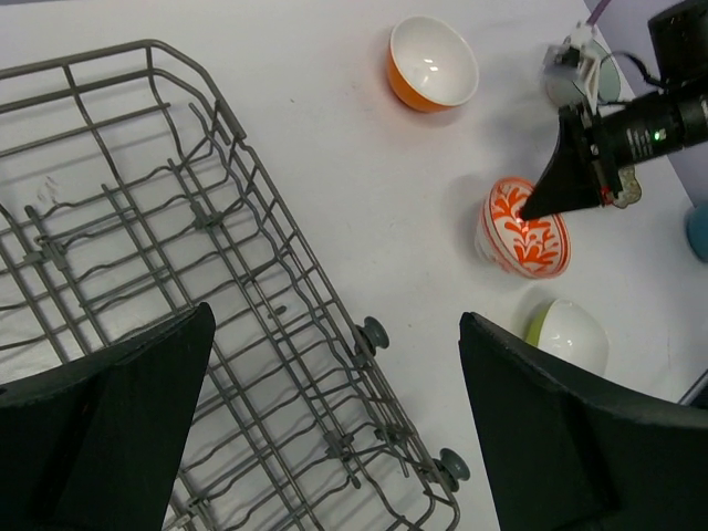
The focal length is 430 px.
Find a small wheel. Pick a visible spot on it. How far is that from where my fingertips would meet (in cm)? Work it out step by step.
Where the fingertips would meet: pixel (335, 320), depth ≈ 14.9 cm
Small wheel: pixel (450, 465), depth ≈ 33.1 cm
Forward = object depth - fingertip depth = 33.1 - 14.9 = 18.2 cm
Right of the fingertips ≈ 8.2 cm
Down from the fingertips ≈ 13.4 cm
Total distance = √(forward² + right² + down²) = √(18.2² + 8.2² + 13.4²) = 24.0 cm
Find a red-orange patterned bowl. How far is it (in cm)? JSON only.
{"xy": [532, 249], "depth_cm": 47.3}
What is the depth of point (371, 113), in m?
0.499
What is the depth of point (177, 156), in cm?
40.0
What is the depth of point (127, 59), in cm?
39.9
